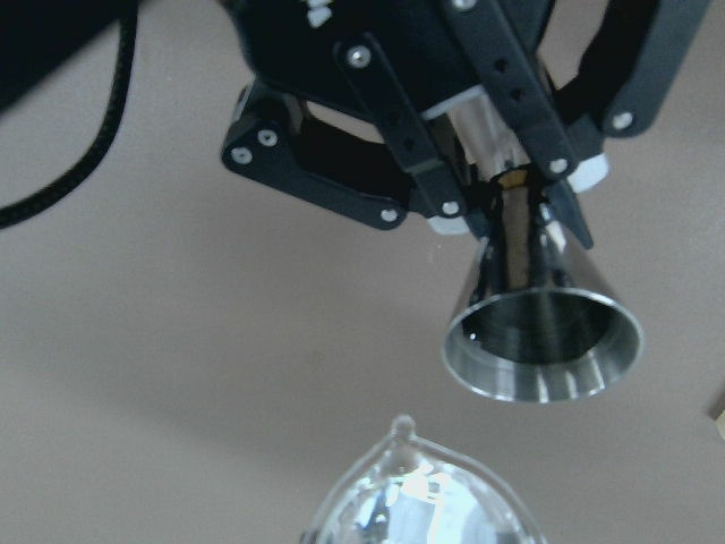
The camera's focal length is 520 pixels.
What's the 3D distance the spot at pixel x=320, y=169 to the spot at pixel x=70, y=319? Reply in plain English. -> My estimate is 0.399 meters.
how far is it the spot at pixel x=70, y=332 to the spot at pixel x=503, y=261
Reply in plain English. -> It's about 0.457 meters.
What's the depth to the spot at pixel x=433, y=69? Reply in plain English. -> Approximately 0.129 meters.
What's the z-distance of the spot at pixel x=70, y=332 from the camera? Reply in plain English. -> It's roughly 0.472 meters from the lens.
